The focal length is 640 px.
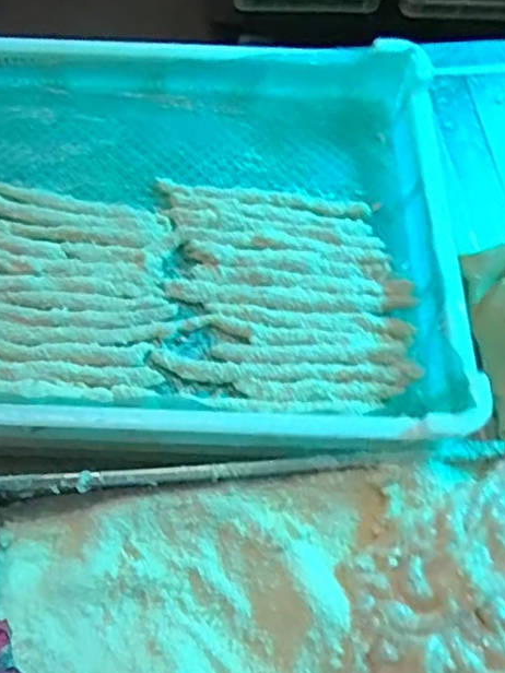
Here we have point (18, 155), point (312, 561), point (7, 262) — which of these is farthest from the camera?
point (18, 155)

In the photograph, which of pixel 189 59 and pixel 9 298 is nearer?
pixel 9 298

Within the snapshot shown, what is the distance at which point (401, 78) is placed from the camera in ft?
2.16

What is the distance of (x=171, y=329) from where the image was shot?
538 millimetres

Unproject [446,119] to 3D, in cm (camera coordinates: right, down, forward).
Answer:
(21.5, -24.7, 80.1)

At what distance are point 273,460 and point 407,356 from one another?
0.14 m

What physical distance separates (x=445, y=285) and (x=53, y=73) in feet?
1.41

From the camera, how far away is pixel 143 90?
0.66 meters

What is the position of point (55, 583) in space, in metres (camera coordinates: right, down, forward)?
(-0.146, 0.182, 0.445)

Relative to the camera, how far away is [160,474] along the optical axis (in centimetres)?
47.5

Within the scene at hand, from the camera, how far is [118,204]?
585 millimetres

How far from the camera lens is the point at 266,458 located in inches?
19.66

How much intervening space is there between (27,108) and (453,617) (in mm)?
572

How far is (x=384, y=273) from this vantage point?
1.919 feet

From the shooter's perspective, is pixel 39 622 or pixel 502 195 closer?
pixel 39 622

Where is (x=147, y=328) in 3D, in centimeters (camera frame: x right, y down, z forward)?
(-9.1, -0.6, 53.2)

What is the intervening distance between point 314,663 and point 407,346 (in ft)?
0.86

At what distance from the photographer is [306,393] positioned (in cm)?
52.3

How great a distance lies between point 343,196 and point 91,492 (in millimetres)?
357

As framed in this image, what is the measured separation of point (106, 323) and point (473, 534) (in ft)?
1.05

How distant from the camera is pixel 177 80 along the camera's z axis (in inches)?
25.60

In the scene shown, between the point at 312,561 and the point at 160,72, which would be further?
the point at 160,72

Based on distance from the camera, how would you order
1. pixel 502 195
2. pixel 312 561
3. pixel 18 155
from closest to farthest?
pixel 312 561 < pixel 18 155 < pixel 502 195
